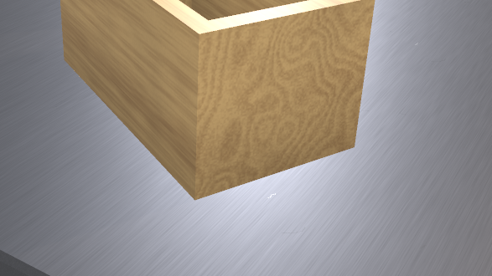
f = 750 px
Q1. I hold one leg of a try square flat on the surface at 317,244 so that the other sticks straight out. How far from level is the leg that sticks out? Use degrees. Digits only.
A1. 90

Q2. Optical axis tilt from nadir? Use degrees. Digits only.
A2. 58

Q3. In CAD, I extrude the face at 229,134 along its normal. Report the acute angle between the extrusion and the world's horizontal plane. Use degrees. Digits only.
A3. 0

